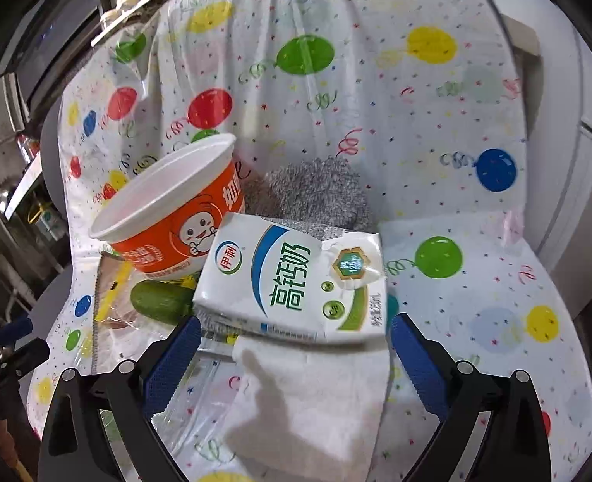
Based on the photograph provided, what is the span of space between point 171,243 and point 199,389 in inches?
4.34

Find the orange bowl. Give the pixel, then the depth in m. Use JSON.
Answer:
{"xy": [168, 219], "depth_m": 0.130}

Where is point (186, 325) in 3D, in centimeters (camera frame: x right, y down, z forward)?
(-4.8, 3.6, 9.2)

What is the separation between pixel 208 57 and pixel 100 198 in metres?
0.26

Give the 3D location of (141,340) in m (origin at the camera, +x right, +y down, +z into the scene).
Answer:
(-0.124, 0.079, 0.152)

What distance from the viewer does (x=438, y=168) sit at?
0.626ft

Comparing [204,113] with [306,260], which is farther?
[204,113]

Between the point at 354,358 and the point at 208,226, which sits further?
the point at 208,226

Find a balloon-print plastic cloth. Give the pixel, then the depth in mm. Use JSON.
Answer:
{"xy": [428, 114], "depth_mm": 171}

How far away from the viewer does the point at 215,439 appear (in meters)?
0.12

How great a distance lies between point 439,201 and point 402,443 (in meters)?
0.21

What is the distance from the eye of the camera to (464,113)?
0.521ft

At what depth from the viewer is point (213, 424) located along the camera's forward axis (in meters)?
0.12

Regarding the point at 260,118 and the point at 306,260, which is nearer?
the point at 306,260

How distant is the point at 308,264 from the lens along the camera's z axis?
14.9cm

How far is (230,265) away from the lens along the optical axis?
0.13 meters

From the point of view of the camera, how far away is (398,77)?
162mm

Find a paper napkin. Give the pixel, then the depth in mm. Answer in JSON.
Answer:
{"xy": [311, 397], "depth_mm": 131}

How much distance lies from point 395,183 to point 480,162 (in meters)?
0.10

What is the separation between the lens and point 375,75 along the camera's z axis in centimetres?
16.6

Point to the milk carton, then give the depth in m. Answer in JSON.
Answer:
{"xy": [296, 281], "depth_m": 0.140}
